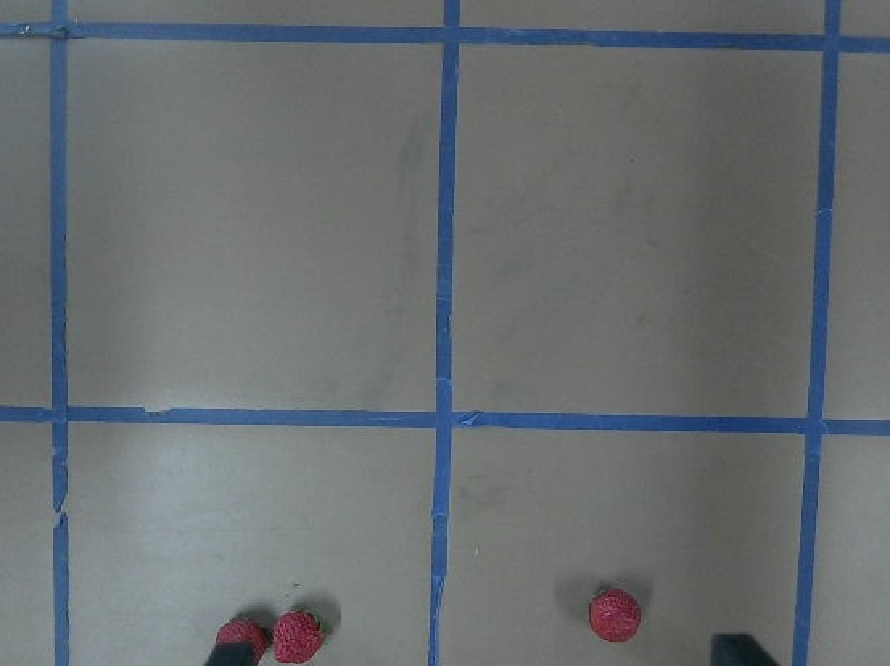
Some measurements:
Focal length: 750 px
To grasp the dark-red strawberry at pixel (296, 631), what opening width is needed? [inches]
1.2 inches
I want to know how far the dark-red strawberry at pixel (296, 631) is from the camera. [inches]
17.9 inches
